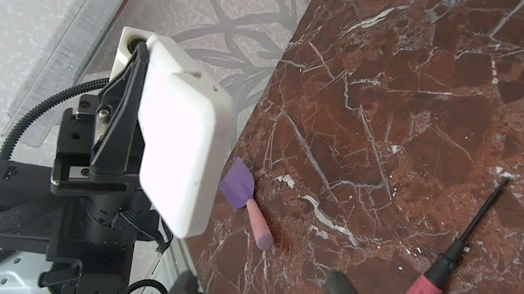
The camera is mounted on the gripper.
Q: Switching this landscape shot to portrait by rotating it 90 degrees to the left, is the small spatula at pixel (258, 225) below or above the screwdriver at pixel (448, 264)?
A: below
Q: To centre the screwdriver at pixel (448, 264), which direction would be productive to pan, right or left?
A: right
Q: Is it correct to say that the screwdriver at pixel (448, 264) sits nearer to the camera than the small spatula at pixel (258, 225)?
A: yes
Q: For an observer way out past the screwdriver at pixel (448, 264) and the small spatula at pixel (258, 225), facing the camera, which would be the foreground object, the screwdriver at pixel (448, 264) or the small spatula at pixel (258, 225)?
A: the small spatula
